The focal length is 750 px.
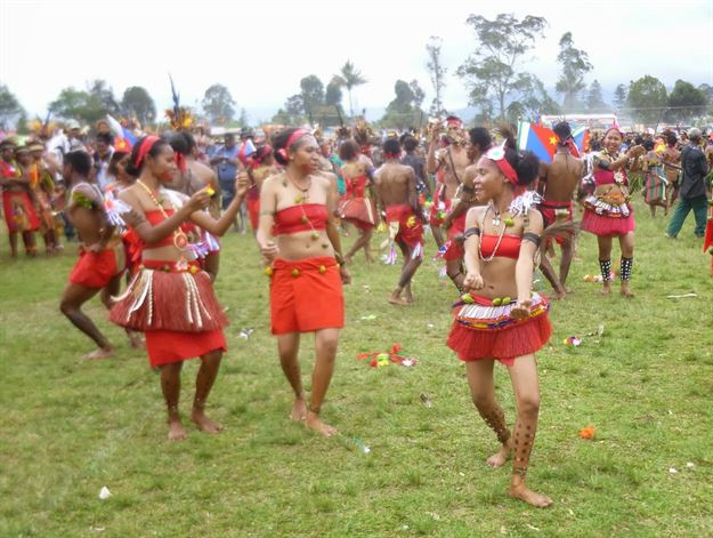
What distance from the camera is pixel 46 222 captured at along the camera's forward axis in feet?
45.5

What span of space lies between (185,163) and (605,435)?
463 cm

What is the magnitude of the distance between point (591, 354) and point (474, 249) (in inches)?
122

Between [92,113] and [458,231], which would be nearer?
[458,231]

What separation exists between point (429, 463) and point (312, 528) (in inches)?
39.0

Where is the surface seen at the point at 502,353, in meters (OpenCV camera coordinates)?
(0.77, 0.45, 3.99)

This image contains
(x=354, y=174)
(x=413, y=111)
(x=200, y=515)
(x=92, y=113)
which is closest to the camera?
(x=200, y=515)

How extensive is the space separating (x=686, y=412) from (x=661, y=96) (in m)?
26.5

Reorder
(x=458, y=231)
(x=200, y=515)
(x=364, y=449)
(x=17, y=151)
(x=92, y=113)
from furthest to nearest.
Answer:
1. (x=92, y=113)
2. (x=17, y=151)
3. (x=458, y=231)
4. (x=364, y=449)
5. (x=200, y=515)

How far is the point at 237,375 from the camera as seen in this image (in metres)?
6.64

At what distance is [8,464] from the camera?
487 centimetres

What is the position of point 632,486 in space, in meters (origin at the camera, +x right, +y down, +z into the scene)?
(1.53, 1.20, 4.18)

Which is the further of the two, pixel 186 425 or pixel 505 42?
pixel 505 42

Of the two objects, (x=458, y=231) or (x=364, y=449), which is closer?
(x=364, y=449)

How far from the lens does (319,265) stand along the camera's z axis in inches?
201

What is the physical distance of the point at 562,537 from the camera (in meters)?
3.66

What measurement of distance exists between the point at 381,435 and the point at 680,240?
379 inches

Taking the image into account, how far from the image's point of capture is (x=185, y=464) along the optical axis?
481 centimetres

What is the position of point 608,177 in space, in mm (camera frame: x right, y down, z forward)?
(2912, -1054, 8711)

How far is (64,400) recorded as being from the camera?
6102mm

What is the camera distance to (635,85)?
1144 inches

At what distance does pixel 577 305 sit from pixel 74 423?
550 centimetres

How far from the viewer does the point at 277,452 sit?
492cm
